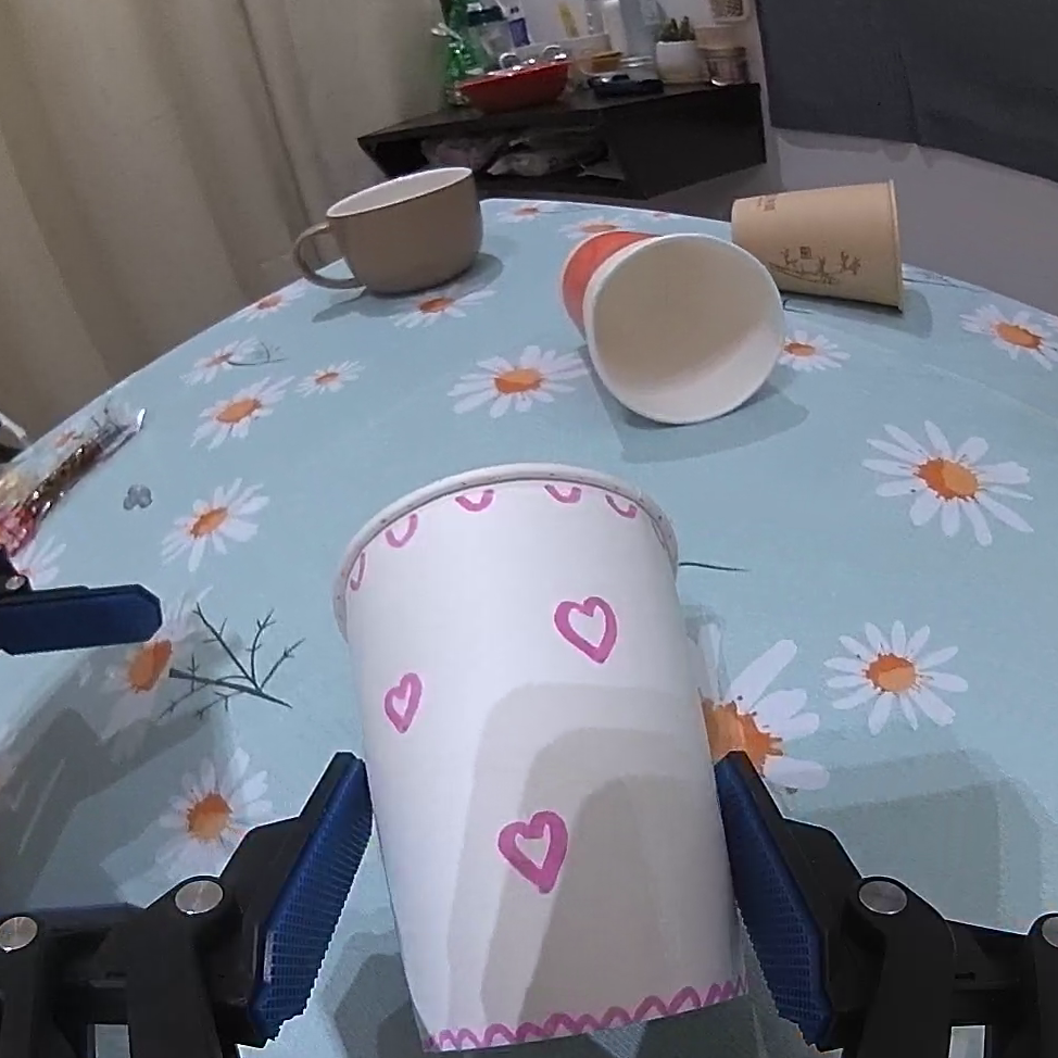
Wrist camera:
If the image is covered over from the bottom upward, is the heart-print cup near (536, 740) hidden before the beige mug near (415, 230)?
yes
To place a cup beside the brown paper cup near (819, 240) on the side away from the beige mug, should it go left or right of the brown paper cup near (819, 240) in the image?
right
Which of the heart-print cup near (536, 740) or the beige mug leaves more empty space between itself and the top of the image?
the heart-print cup
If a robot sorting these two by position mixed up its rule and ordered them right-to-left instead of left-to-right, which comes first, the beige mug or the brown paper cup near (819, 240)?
the brown paper cup
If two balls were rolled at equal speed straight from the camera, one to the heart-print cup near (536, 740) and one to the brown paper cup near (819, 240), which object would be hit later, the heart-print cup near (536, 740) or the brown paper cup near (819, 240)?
the brown paper cup
